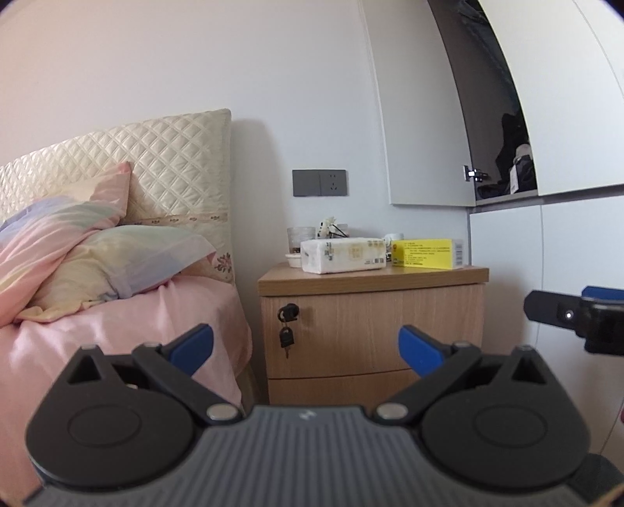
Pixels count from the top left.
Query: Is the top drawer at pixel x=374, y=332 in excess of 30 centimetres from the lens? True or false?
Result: True
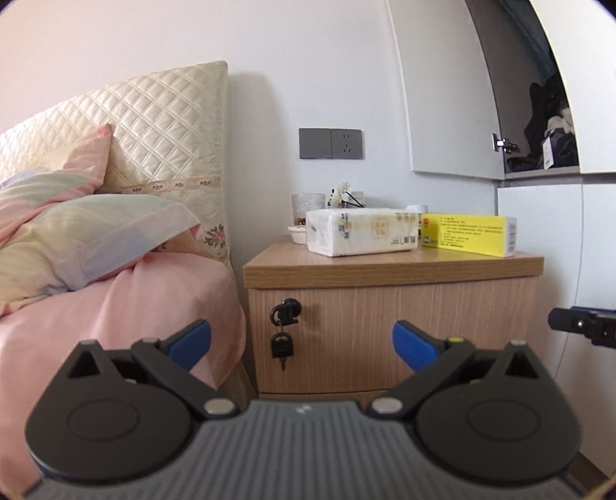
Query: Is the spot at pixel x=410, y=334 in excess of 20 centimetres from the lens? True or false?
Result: False
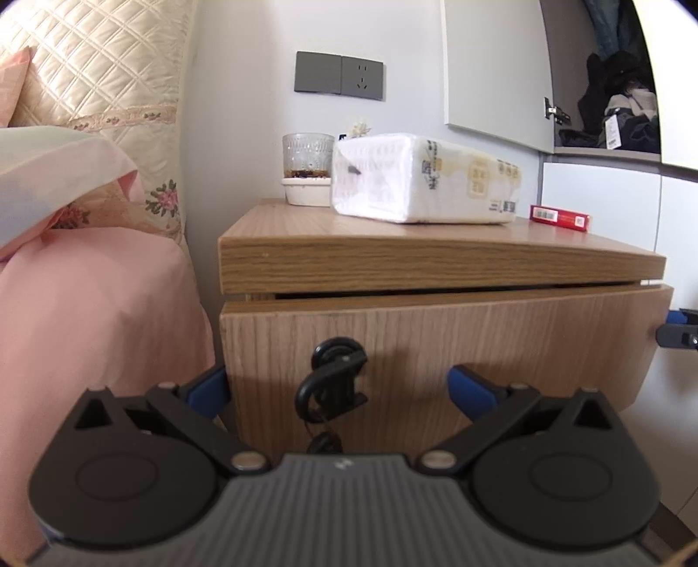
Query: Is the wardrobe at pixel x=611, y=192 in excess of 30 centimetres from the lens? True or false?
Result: True
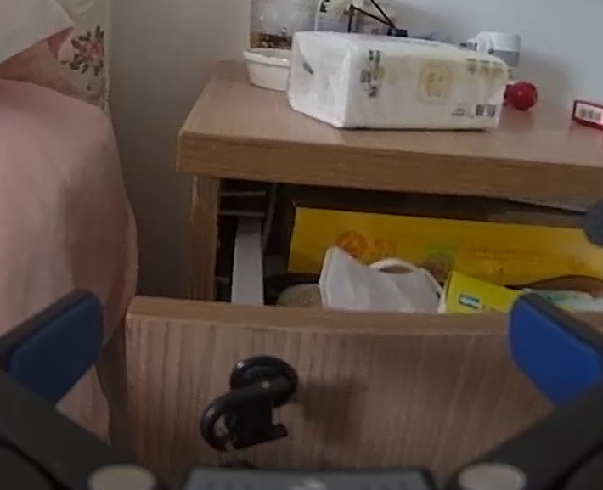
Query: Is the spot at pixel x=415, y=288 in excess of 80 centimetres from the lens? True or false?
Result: False
